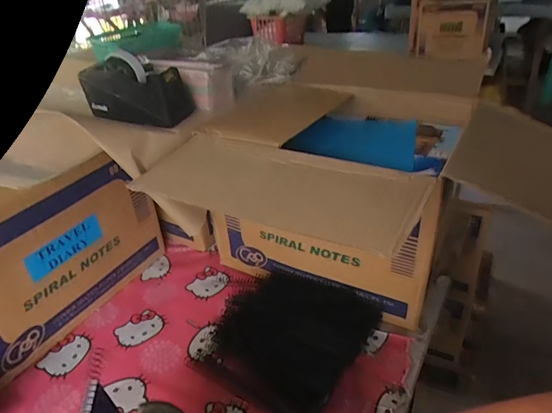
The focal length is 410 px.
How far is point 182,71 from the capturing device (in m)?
0.745

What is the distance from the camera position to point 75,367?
0.668 metres

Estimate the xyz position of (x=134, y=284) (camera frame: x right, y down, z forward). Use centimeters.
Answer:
(-28.4, 15.8, 81.9)

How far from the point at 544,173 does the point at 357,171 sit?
49.0 centimetres

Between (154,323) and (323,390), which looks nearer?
(323,390)

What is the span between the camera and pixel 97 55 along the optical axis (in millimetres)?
820

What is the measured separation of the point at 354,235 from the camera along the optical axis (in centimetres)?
62.2

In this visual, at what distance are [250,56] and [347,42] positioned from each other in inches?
69.06

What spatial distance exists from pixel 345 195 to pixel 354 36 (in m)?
1.986

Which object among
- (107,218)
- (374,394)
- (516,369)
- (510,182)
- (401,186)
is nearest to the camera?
(401,186)

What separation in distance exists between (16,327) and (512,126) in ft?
2.900

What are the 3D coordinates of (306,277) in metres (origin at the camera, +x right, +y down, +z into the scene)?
(0.054, 0.129, 0.735)

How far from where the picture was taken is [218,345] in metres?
0.671

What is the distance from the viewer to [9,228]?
0.577 metres

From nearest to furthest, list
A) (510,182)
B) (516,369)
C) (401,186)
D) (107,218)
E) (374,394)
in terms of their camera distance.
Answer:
1. (401,186)
2. (374,394)
3. (107,218)
4. (510,182)
5. (516,369)

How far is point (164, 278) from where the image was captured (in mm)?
832

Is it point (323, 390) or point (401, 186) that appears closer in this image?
point (401, 186)

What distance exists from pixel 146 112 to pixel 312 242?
369 millimetres

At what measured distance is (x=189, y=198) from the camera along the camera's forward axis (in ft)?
2.250

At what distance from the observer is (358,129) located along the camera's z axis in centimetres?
79.6

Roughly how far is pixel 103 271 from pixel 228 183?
0.307 m

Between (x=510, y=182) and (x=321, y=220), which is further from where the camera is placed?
(x=510, y=182)

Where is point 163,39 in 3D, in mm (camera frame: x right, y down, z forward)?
(-240, -355, 865)
